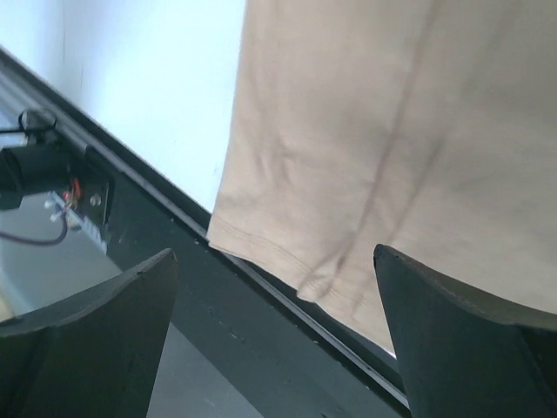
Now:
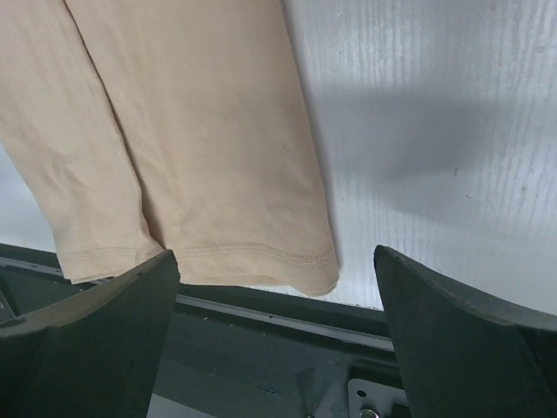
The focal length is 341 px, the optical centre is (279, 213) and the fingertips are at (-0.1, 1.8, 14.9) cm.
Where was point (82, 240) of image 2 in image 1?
[252, 224]
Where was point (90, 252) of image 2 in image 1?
[251, 235]
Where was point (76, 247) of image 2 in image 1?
[241, 225]
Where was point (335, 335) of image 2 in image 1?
out of view
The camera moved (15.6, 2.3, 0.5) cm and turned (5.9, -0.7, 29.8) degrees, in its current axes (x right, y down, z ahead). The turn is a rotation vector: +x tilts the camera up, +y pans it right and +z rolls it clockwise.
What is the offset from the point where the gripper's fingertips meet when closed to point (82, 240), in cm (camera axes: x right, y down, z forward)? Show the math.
Match in image 1: (252, 224)
Lens distortion: small
Without the rotation = (252, 224) rotated by (-5.9, 0.7, -29.8) degrees = (274, 269)
Shift in x = 274 - 82 = 192 px
Pixels from centre = 274 - 279 = -5 px
Depth = (focal length × move right - pixels from centre × move ahead) / shift = (341 × 15.6 - (-5) × 0.5) / 192 = (5319.6 - (-2.5)) / 192 = 5322.1 / 192 = 27.7 cm
Right of the camera ≈ -16.2 cm
Down from the camera ≈ 2.2 cm
From the fingertips = (right, down, depth) - fingertips = (-16.2, 2.2, 27.7) - (-0.1, 1.8, 14.9) = (-16.1, 0.4, 12.8) cm
Between the fingers? no
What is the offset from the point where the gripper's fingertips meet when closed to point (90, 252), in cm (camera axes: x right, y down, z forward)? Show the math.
Match in image 1: (251, 235)
Lens distortion: small
Without the rotation = (251, 235) rotated by (-5.9, 0.7, -29.8) degrees = (278, 279)
Shift in x = 278 - 90 = 188 px
Pixels from centre = 278 - 279 = -1 px
Depth = (focal length × move right - pixels from centre × move ahead) / shift = (341 × 15.6 - (-1) × 0.5) / 188 = (5319.6 - (-0.5)) / 188 = 5320.1 / 188 = 28.3 cm
Right of the camera ≈ -15.9 cm
Down from the camera ≈ 3.2 cm
From the fingertips = (right, down, depth) - fingertips = (-15.9, 3.2, 28.3) - (-0.1, 1.8, 14.9) = (-15.8, 1.4, 13.4) cm
Between the fingers? no
